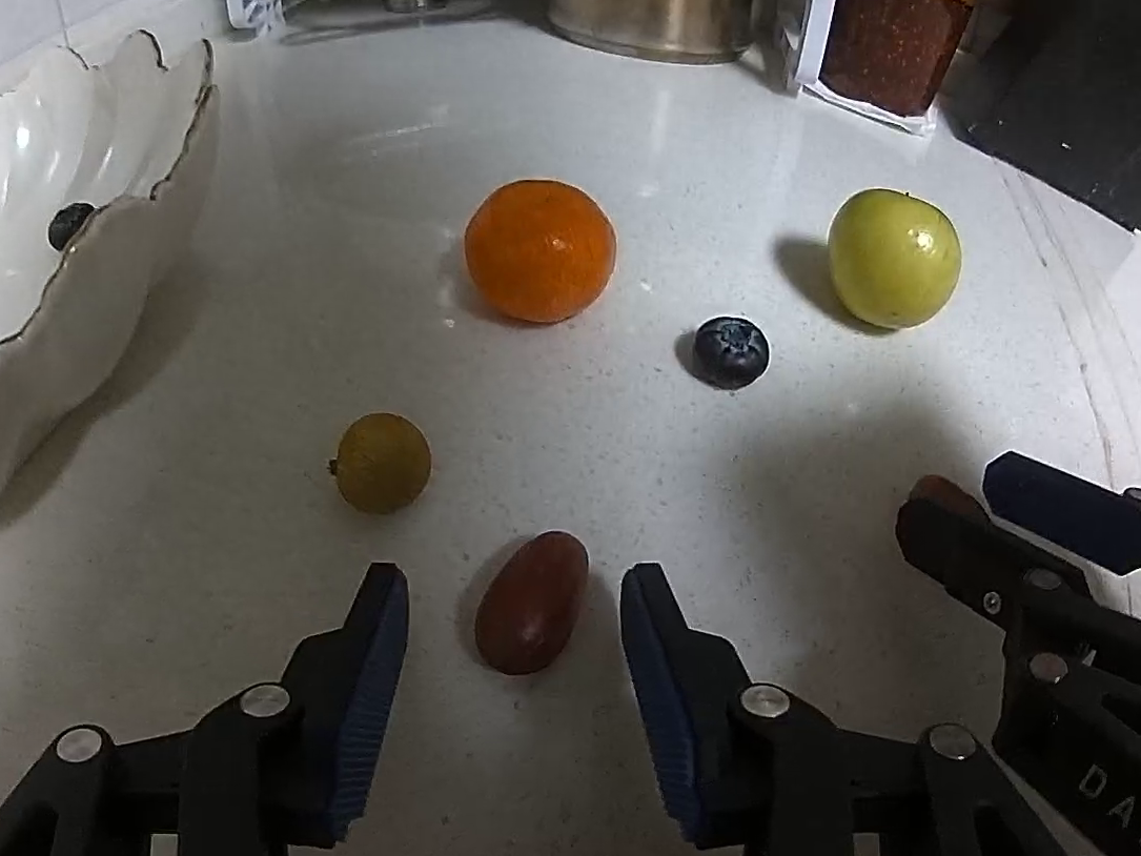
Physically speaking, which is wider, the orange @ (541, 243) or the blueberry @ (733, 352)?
orange
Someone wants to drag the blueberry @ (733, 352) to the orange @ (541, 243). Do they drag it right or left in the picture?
left
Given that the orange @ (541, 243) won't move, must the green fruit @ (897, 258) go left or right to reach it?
left
